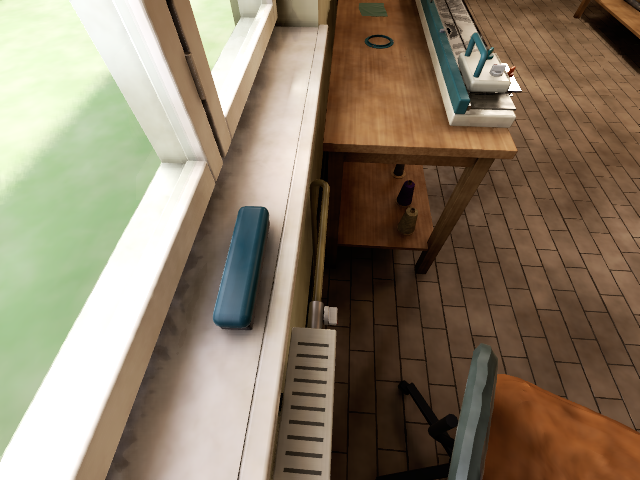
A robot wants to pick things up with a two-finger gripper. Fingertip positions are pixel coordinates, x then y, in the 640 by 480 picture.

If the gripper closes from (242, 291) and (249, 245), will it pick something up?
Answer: No

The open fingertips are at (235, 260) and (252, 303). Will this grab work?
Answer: No

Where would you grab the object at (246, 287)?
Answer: [[222, 262], [271, 268]]

